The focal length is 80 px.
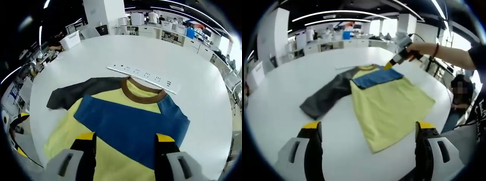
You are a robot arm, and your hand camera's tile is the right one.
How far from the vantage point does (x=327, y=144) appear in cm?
14.9

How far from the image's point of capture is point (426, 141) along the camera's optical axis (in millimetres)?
51

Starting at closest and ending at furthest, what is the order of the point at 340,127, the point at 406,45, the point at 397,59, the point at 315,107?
the point at 340,127, the point at 315,107, the point at 406,45, the point at 397,59

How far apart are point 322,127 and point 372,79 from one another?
0.991 ft

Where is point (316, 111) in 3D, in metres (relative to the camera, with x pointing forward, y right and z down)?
(0.212, -0.166, 0.073)

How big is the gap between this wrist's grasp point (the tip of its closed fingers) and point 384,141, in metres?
0.11

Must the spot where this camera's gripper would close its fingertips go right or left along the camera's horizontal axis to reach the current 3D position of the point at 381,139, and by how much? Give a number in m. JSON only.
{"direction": "right", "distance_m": 0.038}

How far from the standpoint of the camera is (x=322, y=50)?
344.5 cm

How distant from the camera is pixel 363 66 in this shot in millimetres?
493

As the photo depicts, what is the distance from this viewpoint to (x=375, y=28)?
5.12m

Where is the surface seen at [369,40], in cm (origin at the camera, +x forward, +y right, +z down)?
(224.5, 4.2, -157.6)

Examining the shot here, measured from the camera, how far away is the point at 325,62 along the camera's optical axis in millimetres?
531

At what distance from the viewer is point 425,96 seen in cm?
32.9

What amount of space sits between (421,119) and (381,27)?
6.64 meters

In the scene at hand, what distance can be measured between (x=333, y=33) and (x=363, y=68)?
2.14m

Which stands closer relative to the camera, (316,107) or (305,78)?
(316,107)

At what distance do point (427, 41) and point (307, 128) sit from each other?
5.02m

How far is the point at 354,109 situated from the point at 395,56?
26.8 cm

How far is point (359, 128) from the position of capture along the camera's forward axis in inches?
7.86

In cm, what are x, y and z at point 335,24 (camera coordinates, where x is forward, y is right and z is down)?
(441.6, -255.3, -508.9)

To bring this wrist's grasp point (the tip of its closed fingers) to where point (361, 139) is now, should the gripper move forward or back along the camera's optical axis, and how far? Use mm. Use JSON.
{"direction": "forward", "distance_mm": 51}

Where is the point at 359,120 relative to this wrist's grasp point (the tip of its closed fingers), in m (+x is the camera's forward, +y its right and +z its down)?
(0.096, -0.021, 0.041)

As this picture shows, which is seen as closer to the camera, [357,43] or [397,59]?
[397,59]

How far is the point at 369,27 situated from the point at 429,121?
7455mm

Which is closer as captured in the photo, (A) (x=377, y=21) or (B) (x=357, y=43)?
(B) (x=357, y=43)

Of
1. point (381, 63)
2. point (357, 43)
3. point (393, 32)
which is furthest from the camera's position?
point (393, 32)

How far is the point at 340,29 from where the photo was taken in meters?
4.29
